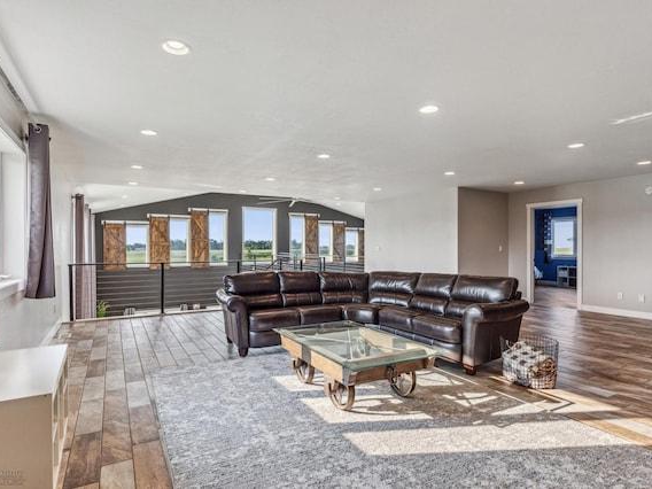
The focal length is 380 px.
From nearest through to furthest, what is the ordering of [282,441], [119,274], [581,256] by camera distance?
[282,441], [581,256], [119,274]

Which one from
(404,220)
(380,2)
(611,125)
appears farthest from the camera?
(404,220)

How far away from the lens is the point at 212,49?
232cm

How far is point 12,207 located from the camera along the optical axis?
3.52 meters

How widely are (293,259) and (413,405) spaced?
32.4 ft

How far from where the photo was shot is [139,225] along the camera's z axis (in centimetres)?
1150

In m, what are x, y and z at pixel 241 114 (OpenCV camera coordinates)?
(-0.78, -1.20, 3.48)

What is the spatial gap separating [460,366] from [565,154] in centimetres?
314

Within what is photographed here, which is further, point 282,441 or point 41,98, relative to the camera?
point 41,98

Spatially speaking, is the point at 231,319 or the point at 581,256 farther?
the point at 581,256

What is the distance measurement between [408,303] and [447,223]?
11.1 feet

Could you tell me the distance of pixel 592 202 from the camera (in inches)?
276

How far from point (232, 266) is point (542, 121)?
10.3 metres

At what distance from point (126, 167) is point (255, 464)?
201 inches

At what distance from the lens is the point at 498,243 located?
8.27 m

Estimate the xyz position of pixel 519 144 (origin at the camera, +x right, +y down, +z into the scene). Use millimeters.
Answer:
(2258, -1172, 4436)

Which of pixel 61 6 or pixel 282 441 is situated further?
pixel 282 441

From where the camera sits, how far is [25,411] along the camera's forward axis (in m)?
1.60

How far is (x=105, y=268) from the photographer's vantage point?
11.2 metres

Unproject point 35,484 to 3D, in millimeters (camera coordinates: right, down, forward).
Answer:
(-1247, 1031, 1615)

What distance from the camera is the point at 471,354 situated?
3579 millimetres

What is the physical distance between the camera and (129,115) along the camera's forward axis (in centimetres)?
349

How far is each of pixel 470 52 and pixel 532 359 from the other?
8.44ft
